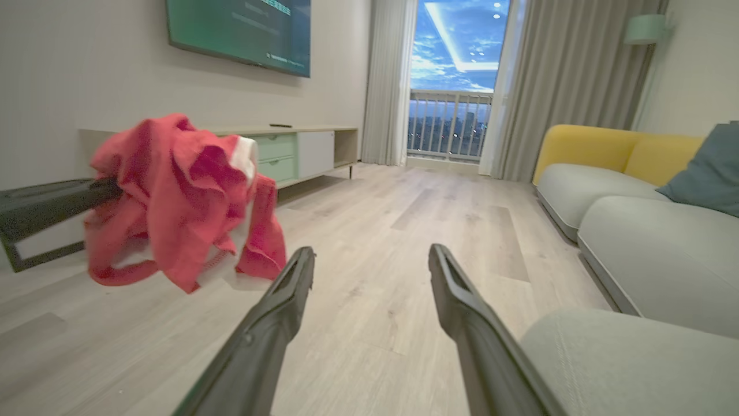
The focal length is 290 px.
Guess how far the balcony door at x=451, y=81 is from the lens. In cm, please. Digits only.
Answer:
354.8
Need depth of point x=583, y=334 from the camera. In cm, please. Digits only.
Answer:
39.7
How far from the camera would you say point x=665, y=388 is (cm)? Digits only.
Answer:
29.3
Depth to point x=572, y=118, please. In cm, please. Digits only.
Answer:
308.2
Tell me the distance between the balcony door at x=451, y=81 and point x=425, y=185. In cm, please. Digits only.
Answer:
162.8
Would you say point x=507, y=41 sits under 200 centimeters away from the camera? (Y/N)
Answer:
N.
